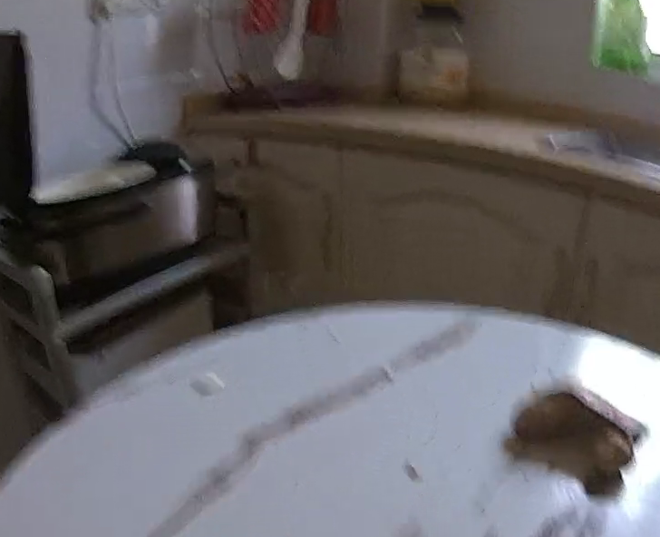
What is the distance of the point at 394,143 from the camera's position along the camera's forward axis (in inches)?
38.72

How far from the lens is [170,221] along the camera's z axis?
39.00 inches

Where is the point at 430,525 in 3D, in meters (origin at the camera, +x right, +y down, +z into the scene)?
(0.050, 0.131, 0.275)

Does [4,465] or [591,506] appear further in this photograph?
[4,465]

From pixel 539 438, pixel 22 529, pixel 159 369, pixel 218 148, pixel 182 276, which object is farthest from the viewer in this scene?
pixel 218 148

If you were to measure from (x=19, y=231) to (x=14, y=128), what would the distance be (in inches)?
8.56

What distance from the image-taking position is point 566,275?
0.837 meters

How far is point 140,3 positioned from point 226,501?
118.1 cm

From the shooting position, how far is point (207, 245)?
3.596ft

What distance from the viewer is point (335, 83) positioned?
1.476 meters

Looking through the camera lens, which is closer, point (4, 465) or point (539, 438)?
point (539, 438)

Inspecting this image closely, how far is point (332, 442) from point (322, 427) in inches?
0.58

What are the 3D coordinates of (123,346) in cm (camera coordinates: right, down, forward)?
(-37.1, 12.0, 99.2)

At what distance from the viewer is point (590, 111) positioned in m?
1.288

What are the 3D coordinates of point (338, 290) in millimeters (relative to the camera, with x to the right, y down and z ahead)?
(17, 44, 1150)

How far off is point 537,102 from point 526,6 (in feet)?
0.856

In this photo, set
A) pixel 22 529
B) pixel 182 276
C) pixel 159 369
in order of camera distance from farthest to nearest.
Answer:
1. pixel 182 276
2. pixel 159 369
3. pixel 22 529

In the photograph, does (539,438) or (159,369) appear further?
(159,369)

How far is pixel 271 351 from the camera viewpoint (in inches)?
17.60

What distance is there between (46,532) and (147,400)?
0.427 ft

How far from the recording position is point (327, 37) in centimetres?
139.7

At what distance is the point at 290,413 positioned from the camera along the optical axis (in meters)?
0.370

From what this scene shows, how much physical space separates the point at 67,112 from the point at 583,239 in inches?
39.45
